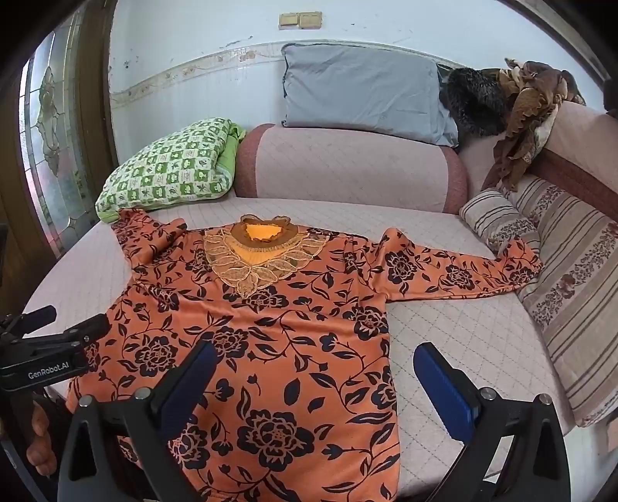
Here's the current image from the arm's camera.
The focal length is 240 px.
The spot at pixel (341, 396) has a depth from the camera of 0.244m.
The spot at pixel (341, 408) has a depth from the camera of 0.232m.
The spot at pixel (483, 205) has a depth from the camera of 0.549m.
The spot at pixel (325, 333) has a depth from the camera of 0.315m.
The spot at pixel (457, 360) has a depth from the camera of 0.293m.
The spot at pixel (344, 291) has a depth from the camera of 0.385m.
